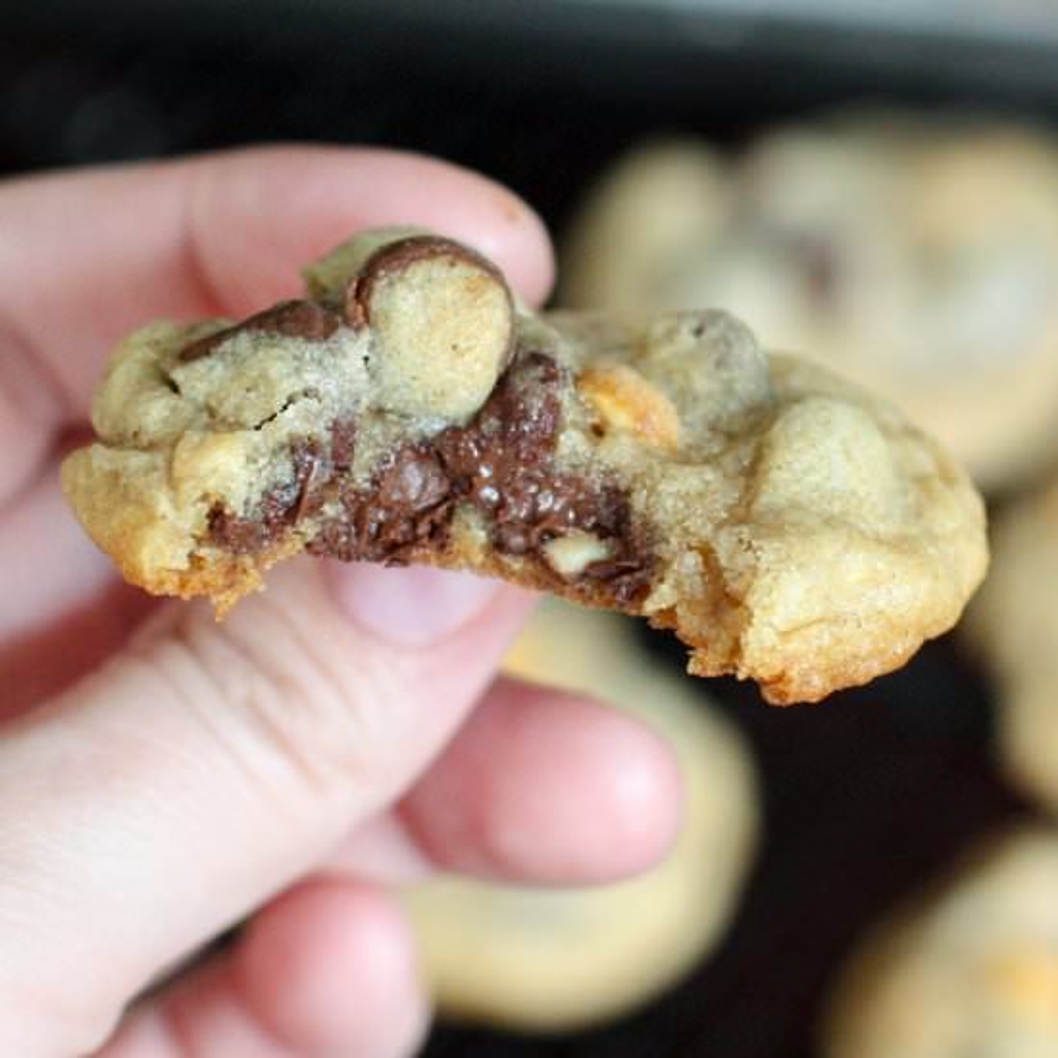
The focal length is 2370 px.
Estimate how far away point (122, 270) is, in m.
0.245
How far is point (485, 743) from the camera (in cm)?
25.2
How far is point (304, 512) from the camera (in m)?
0.178
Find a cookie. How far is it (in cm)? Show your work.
Pixel: (533, 462)
Opposite edges: (102, 393), (980, 539)
Span in pixels = √((980 - 102)² + (539 - 393)²) = 890 px
True span ≈ 6.8 cm
Distance = focal length · true span / span in pixels = 2370 · 6.8 / 890 = 18.1 cm
